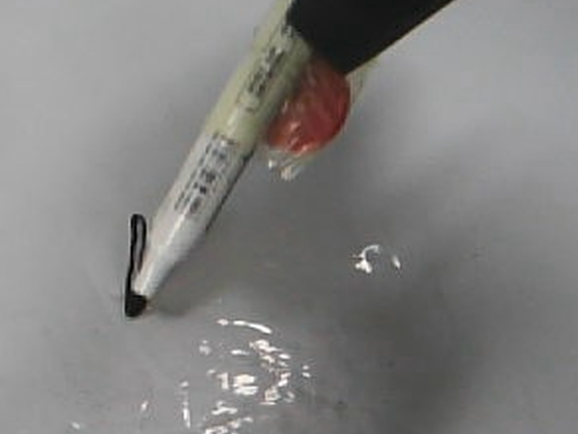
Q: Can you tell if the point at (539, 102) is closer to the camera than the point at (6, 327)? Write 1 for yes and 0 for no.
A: 0
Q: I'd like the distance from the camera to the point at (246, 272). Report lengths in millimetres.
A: 304 mm
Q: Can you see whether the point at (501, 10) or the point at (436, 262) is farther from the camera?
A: the point at (501, 10)
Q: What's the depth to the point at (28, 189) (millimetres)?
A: 273 mm
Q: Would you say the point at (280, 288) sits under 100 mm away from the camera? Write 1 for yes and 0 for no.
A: 0
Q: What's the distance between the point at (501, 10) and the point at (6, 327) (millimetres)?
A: 281 mm
